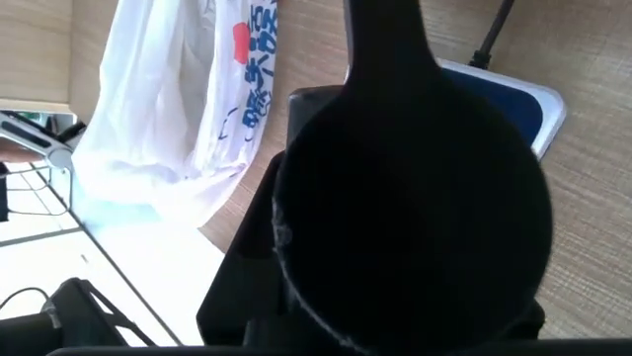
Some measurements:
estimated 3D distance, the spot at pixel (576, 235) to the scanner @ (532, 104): 7.1 centimeters.
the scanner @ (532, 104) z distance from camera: 15.9 centimeters.
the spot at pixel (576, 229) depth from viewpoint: 16.4 centimeters.
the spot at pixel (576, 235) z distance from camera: 16.4 centimeters.
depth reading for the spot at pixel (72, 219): 257.4 centimeters.
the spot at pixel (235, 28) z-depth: 21.0 centimeters.
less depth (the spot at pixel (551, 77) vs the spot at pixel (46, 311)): The spot at pixel (551, 77).
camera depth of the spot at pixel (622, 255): 15.4 centimeters.
